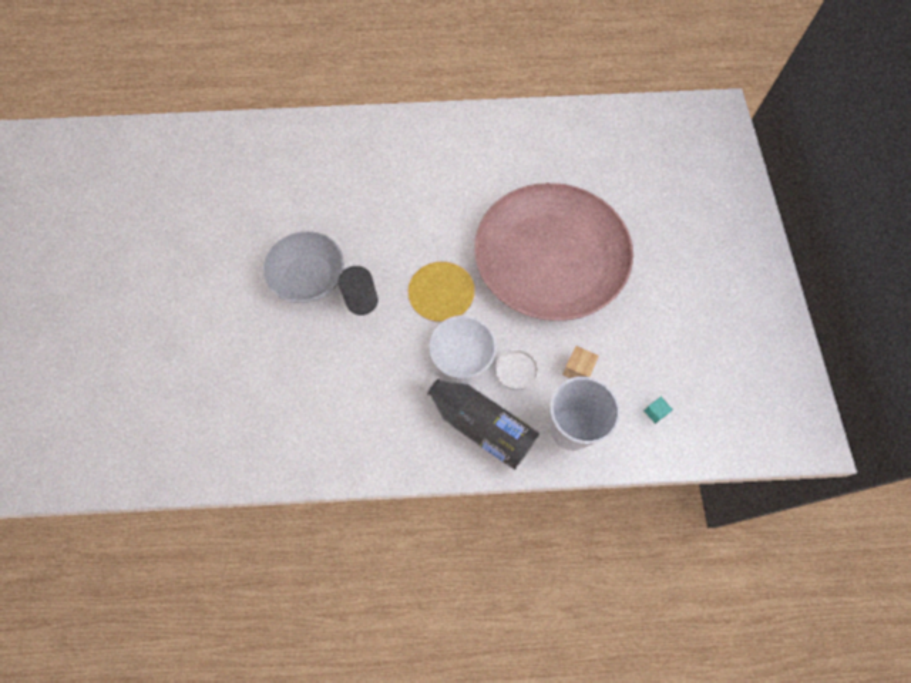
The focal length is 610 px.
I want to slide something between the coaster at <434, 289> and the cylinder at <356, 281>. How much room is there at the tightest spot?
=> 1.8 inches
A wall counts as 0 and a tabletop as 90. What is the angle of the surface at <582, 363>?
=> 89°
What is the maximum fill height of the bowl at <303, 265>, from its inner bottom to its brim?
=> 1.1 inches
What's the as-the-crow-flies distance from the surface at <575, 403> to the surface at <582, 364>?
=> 2.2 inches
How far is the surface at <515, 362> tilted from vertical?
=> 89°
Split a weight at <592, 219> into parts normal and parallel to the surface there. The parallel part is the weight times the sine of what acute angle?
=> 26°
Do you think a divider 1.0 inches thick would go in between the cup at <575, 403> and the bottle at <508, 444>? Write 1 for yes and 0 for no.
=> 0
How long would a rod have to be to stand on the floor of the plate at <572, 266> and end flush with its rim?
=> 1.1 inches
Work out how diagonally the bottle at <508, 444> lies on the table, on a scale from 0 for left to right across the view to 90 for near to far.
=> 36°
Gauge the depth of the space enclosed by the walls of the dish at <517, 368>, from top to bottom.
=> 0.4 inches
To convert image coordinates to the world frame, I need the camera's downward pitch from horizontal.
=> 67°
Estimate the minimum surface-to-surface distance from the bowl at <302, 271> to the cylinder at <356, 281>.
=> 0.4 inches
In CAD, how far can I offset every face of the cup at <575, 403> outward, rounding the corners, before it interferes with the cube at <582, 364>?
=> 1.3 inches
